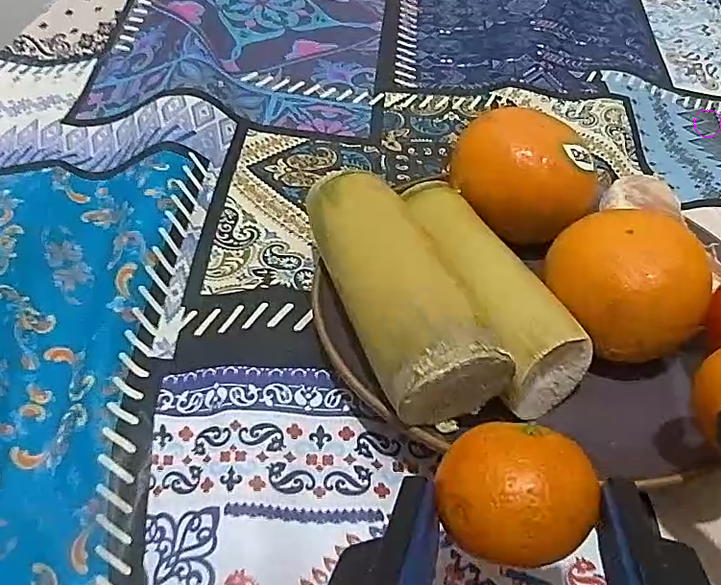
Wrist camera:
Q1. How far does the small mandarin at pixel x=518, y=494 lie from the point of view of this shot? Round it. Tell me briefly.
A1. 10cm from the camera.

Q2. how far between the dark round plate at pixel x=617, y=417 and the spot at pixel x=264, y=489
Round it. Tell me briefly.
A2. Somewhere around 12cm.

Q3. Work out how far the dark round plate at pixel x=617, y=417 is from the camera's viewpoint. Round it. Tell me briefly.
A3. Approximately 19cm.

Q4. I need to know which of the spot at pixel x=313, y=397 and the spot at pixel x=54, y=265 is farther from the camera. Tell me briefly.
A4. The spot at pixel x=54, y=265, I'd say.

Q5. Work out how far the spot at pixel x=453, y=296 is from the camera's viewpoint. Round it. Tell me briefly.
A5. 17cm, roughly.

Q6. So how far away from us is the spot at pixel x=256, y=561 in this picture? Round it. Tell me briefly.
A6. Roughly 17cm.

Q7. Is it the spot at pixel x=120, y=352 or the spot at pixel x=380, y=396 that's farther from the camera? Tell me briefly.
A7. The spot at pixel x=120, y=352 is deeper.

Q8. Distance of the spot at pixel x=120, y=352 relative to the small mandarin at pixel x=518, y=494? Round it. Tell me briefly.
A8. 17cm

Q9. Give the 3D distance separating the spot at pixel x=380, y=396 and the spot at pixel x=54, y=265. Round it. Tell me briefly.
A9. Roughly 17cm.

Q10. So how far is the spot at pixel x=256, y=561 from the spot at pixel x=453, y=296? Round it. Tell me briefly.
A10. Straight line: 10cm.

